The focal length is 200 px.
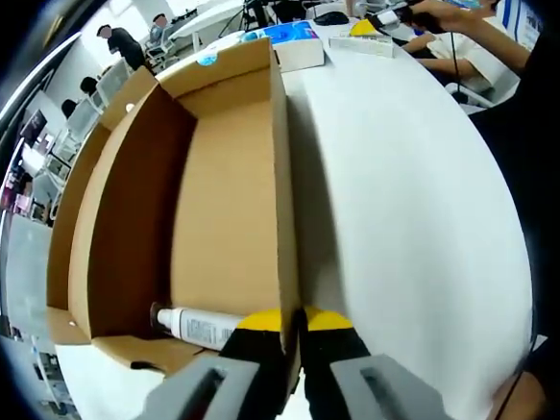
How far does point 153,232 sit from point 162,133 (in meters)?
0.120

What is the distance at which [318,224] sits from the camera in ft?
0.553

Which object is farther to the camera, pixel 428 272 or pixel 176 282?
pixel 176 282

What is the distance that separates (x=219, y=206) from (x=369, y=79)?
268 millimetres

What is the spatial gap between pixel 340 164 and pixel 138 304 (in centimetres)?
23.4

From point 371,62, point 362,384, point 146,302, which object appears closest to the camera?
point 362,384

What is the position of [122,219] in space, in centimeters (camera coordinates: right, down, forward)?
(-14.5, 0.7, 14.5)

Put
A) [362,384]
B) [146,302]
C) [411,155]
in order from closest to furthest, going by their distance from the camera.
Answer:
[362,384]
[146,302]
[411,155]

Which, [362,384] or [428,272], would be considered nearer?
[362,384]

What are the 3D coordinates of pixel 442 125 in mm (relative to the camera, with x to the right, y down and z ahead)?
(201, -110, 177)

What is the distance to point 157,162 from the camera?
19.9 centimetres

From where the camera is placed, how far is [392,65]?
0.239 metres

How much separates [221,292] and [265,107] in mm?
221

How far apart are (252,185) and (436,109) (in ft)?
0.864

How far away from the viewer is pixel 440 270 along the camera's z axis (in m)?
0.126

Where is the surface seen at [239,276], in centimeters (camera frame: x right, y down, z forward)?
(-3.4, 5.5, 16.3)

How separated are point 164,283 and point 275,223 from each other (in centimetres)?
13.3

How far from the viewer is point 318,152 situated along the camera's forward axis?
197 mm

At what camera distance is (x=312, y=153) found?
0.198m

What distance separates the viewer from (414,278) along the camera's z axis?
131 mm

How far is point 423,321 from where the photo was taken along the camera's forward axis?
115mm

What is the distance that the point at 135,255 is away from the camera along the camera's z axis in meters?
0.153

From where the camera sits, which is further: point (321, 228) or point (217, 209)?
point (217, 209)
